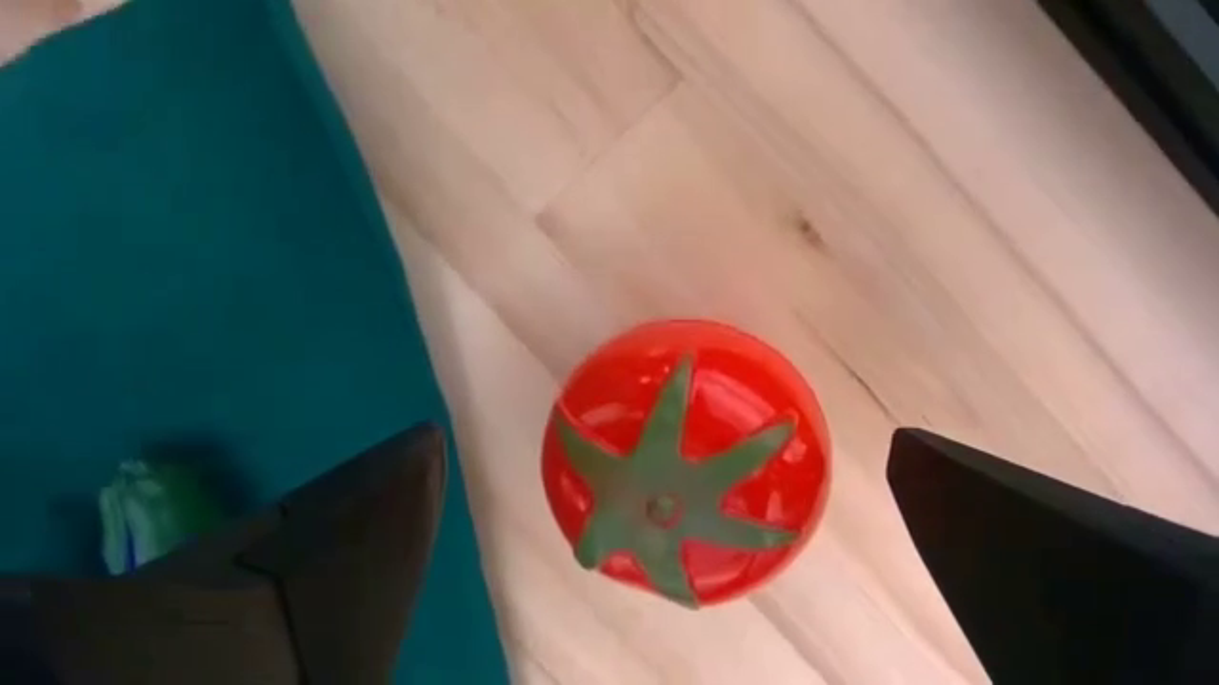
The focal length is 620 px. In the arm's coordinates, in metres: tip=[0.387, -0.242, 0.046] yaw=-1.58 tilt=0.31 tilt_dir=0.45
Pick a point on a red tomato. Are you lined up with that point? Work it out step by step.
Red tomato: pixel (688, 436)
Where the gripper would land: (664, 454)
Gap right in the picture ~ 0.005 m
Gap up in the picture ~ 0.004 m
Picture right, in the arm's axes = (cos(yaw), sin(yaw)) = (cos(-1.58), sin(-1.58)) = (-0.009, -1.000)
Picture up, in the arm's axes = (-sin(yaw), cos(yaw)) = (1.000, -0.009)
Move = gap right * picture right + gap up * picture up = 0.005 * (-0.009, -1.000) + 0.004 * (1.000, -0.009) = (0.004, -0.005) m
New position = tip + move = (0.387, -0.242) + (0.004, -0.005) = (0.391, -0.247) m
Distance to move = sqrt(0.004**2 + (-0.005)**2) = 0.006 m
Lined up (within 0.02 m)? 0.006 < 0.02, so yes
